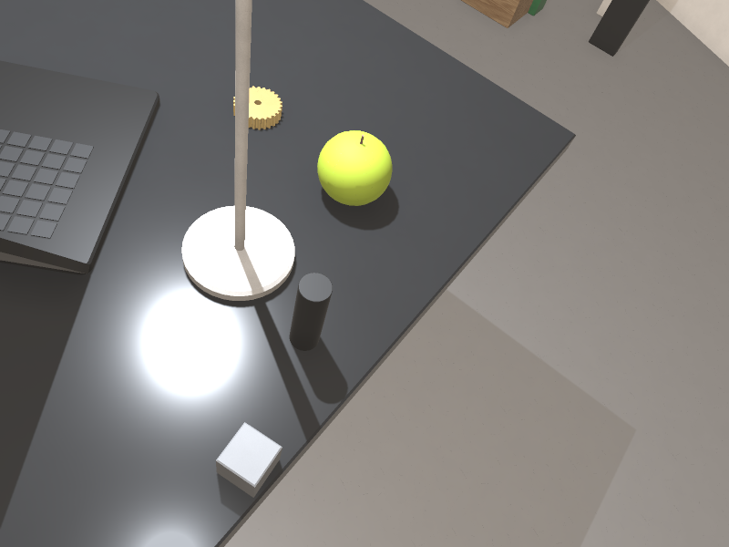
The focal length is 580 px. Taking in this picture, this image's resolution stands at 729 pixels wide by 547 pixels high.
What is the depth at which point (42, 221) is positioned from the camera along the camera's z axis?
1.654 ft

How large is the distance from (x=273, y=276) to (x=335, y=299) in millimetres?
60

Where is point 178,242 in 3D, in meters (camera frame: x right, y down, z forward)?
(-0.170, -0.029, 0.533)

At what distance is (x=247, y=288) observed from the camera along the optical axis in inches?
19.86

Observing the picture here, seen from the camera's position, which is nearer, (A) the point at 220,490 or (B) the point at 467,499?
(A) the point at 220,490

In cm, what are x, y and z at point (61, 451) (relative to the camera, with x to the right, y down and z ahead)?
(-21.7, 12.8, 41.9)

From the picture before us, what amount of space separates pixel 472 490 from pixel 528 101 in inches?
59.71

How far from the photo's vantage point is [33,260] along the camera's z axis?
1.268 feet

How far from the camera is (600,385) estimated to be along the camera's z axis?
1.624 m

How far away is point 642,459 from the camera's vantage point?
152.3 cm

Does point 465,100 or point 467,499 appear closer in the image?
point 465,100

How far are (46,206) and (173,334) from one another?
16.6cm

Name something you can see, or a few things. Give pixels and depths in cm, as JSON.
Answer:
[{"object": "block", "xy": [248, 459], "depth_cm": 40.8}, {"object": "cylinder", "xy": [310, 310], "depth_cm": 44.0}, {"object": "gear", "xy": [262, 108], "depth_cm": 62.8}]

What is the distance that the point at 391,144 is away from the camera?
2.151ft

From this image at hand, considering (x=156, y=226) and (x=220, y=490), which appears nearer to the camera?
(x=220, y=490)

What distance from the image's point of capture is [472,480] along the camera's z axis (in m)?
1.409

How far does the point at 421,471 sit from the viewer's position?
4.586 feet

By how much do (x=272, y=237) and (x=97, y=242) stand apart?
0.492ft
